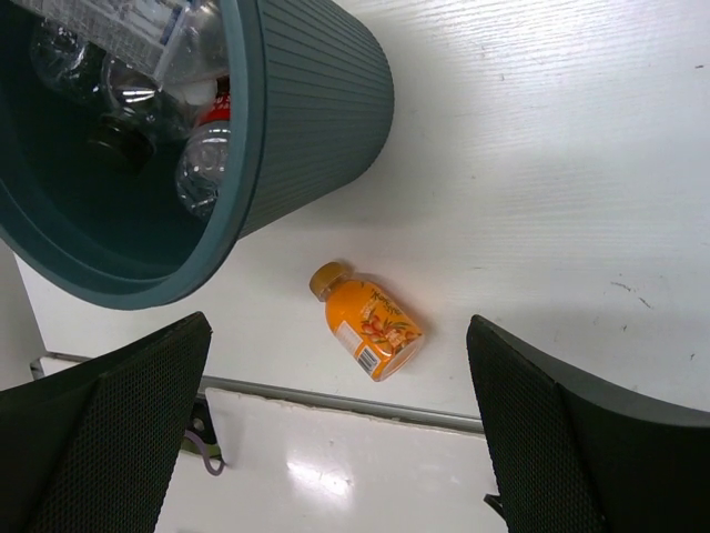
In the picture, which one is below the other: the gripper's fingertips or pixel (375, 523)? Pixel (375, 523).
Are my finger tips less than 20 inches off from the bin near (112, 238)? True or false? True.
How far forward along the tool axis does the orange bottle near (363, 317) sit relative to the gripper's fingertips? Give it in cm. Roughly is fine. Approx. 13 centimeters.
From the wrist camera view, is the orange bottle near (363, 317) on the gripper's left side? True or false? False.
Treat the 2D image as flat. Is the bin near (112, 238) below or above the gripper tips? Above.
